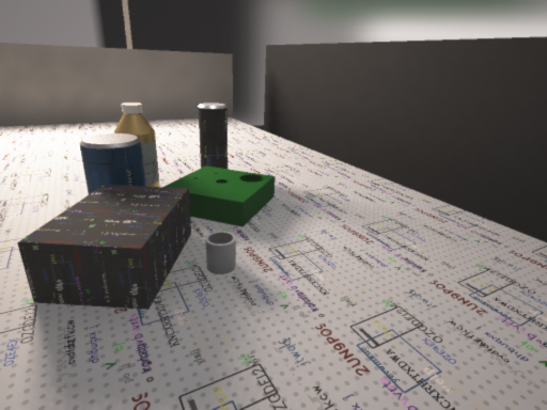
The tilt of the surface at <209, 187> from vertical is 90 deg.
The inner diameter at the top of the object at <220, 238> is 3 cm.
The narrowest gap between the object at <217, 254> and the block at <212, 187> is 8 cm.
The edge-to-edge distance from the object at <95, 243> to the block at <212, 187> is 5 cm.
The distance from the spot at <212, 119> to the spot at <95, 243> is 38 cm.
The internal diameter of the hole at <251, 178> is 4 cm.
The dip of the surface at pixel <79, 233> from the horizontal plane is 0 deg.
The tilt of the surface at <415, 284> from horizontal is 0 deg.
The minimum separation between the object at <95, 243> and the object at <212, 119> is 23 cm.
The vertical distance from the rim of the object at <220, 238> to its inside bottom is 3 cm.
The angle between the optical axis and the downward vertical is 67 deg.
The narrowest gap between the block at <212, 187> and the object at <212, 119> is 4 cm.
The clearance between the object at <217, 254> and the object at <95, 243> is 4 cm.
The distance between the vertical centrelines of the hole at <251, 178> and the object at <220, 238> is 20 cm.
